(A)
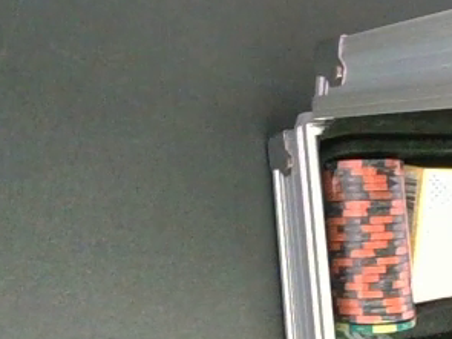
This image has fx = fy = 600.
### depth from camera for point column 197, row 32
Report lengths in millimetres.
265

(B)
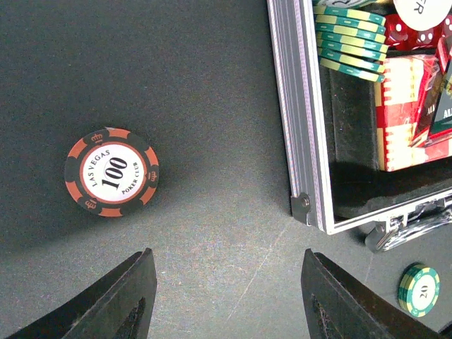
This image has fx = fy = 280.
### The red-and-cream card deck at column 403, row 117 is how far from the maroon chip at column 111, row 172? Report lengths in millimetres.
164

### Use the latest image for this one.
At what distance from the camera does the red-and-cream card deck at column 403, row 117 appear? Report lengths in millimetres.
163

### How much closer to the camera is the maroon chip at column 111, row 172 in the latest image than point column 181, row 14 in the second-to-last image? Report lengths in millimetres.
139

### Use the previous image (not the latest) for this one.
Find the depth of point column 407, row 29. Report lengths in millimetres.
202

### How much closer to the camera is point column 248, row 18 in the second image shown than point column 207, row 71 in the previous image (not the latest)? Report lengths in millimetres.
117

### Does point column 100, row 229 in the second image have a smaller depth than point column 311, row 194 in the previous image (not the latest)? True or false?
true

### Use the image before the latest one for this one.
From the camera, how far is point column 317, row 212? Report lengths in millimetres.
246

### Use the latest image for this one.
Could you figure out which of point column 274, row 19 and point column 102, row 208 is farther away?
point column 274, row 19

